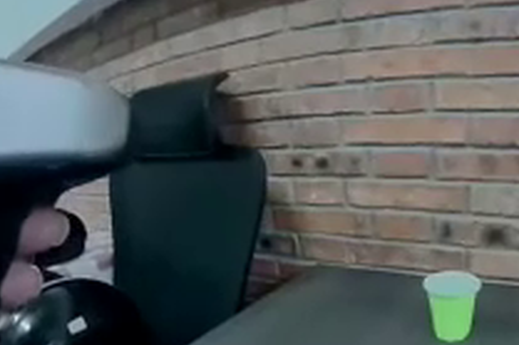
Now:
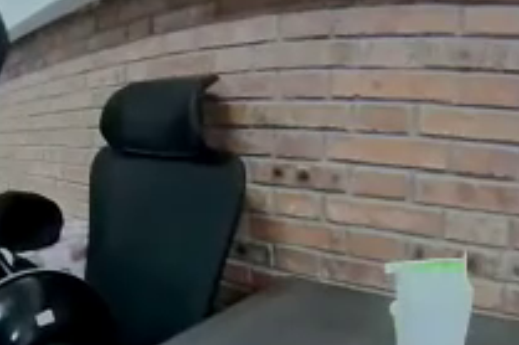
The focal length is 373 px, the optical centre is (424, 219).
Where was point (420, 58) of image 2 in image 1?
[430, 33]
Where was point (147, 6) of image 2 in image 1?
[150, 12]
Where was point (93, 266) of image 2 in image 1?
[120, 273]
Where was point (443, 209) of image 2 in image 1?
[467, 183]
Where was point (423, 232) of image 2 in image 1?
[448, 207]
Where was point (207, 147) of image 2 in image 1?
[224, 144]
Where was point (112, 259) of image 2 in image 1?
[139, 264]
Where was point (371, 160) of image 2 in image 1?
[390, 140]
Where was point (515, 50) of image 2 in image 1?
out of view
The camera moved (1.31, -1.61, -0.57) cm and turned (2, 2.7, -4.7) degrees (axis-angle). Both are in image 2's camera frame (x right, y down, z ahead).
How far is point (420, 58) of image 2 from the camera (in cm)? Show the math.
Match in image 1: (430, 33)
Lens distortion: too large to triangulate
Depth by eye ~ 58.4 cm
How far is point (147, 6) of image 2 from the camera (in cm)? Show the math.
Match in image 1: (150, 12)
Lens distortion: too large to triangulate
Depth by eye ~ 72.8 cm
